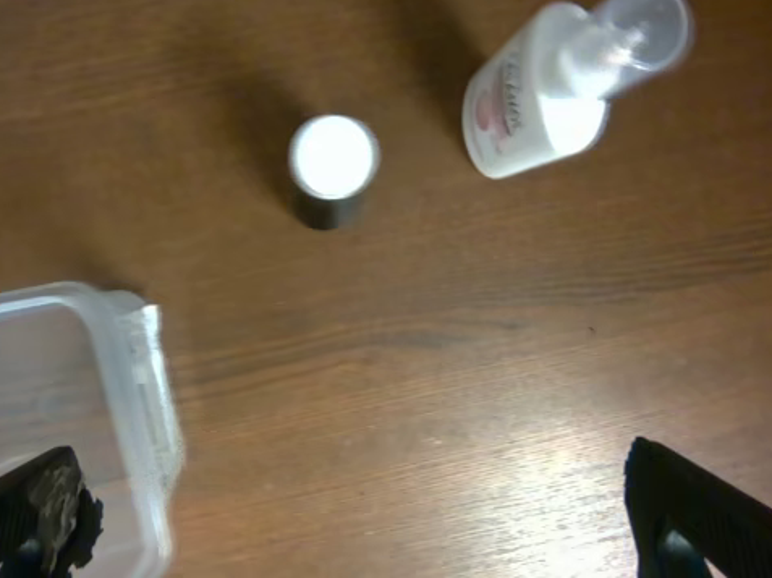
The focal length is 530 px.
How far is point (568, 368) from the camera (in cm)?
32.8
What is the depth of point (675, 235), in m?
0.33
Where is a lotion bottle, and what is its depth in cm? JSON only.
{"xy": [581, 54], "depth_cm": 19.4}
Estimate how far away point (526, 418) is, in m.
0.33
